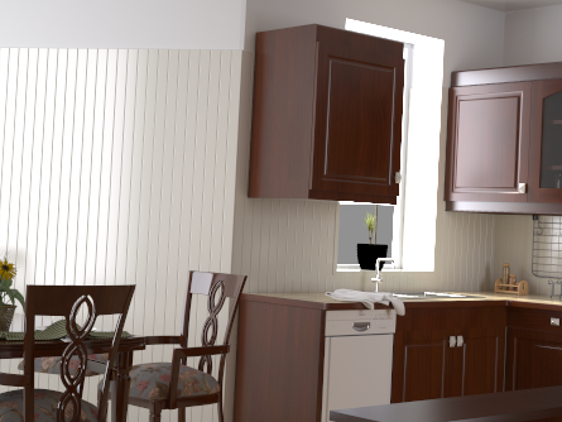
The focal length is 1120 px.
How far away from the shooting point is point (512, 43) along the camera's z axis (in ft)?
20.9

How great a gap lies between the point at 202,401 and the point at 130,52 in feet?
6.54

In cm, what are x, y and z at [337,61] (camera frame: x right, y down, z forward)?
(26, -67, 501)

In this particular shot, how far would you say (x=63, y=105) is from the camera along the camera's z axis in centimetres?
552

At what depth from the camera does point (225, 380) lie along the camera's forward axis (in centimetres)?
521

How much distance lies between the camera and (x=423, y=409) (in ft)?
6.85

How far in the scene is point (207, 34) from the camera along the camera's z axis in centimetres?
530

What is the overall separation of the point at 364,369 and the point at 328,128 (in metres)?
1.08

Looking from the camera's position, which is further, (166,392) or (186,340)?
(186,340)

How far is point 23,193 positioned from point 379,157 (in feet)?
5.74

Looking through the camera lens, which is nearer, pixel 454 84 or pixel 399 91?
pixel 399 91

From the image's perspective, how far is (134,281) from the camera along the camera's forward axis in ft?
17.6

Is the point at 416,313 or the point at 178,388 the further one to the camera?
the point at 416,313

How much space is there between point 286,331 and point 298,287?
53 cm

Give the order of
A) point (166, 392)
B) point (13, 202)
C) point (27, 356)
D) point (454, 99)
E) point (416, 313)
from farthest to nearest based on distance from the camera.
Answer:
point (454, 99)
point (13, 202)
point (416, 313)
point (166, 392)
point (27, 356)

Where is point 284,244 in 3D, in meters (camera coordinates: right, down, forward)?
(0.02, 0.16, 5.42)

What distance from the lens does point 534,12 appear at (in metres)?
6.26

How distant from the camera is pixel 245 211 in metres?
5.27

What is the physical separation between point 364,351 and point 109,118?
167cm

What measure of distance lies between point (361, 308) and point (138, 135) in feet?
4.53

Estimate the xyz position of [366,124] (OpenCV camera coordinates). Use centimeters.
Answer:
(40, -40, 512)

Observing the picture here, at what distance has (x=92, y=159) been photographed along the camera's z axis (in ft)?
17.9

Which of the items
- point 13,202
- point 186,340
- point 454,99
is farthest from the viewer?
point 454,99
